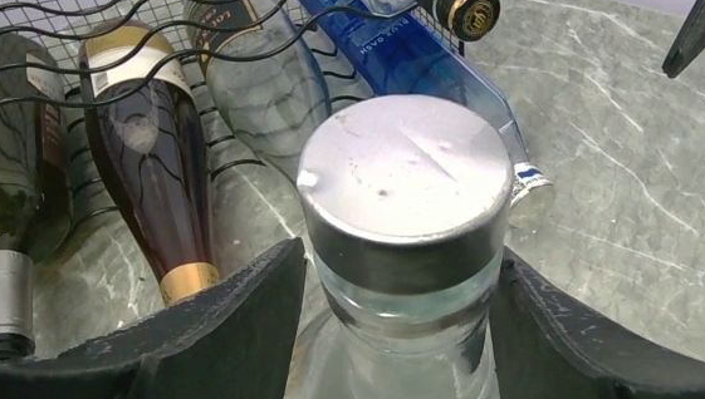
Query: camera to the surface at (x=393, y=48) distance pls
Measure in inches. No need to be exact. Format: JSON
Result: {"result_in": 15}
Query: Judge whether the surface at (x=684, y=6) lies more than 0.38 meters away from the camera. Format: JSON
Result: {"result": true}
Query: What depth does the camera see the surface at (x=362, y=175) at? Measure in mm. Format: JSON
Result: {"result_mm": 77}
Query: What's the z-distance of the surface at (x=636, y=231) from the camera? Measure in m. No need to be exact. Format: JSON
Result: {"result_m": 0.35}
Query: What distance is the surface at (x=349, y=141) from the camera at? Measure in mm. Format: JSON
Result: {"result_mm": 82}
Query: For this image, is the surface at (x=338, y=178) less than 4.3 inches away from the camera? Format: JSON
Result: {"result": true}
